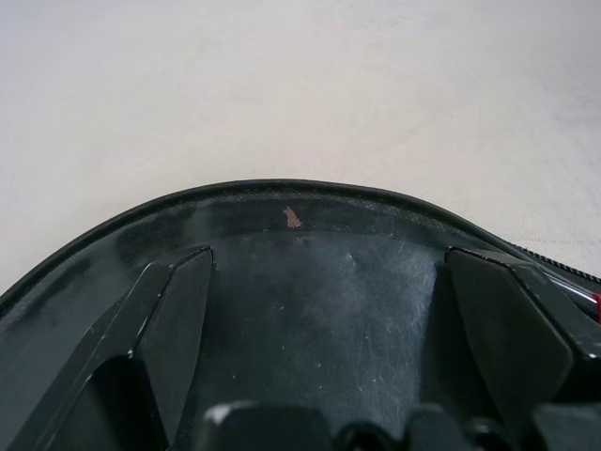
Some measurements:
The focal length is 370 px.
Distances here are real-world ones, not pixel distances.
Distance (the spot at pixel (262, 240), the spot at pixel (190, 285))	3 centimetres
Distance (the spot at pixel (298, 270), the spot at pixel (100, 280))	6 centimetres
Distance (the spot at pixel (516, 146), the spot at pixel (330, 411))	12 centimetres
